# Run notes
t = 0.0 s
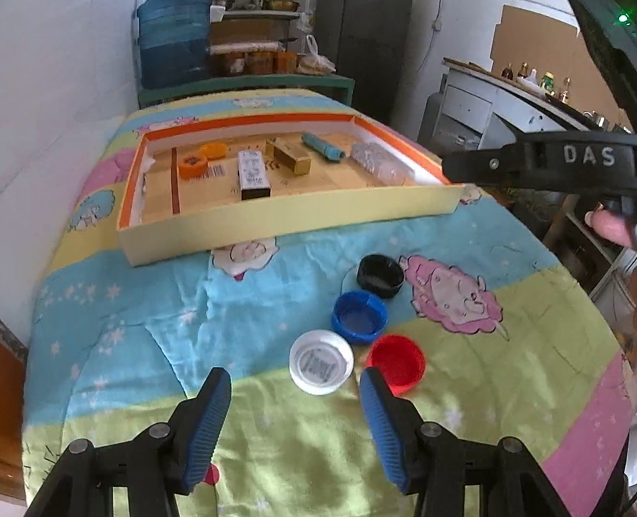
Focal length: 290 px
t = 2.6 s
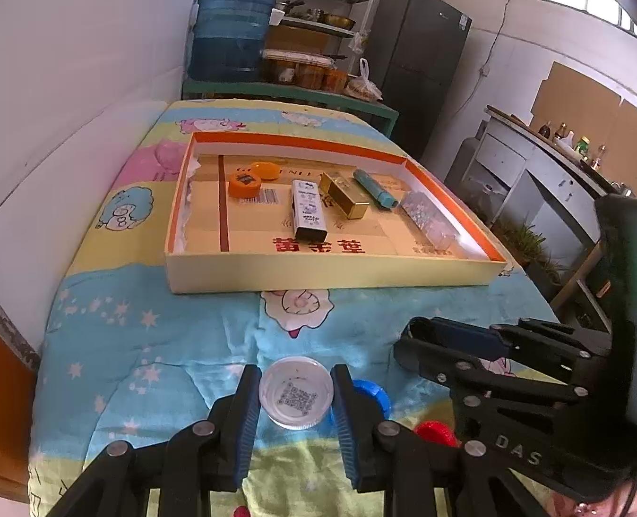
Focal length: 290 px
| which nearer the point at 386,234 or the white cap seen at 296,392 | The white cap seen at 296,392 |
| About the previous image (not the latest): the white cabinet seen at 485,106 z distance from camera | 1078 mm |
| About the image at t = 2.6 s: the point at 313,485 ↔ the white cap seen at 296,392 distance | 51 mm |
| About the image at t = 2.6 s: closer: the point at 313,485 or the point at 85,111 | The point at 313,485 |
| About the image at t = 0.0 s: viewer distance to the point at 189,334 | 140 mm |
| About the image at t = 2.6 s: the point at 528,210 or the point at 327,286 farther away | The point at 528,210 |
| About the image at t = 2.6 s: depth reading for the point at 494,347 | 144 mm |
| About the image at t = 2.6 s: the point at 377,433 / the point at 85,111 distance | 303 mm |
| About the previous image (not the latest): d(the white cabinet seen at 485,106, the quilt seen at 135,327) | 1523 mm |
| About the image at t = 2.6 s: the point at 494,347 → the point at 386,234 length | 155 mm |
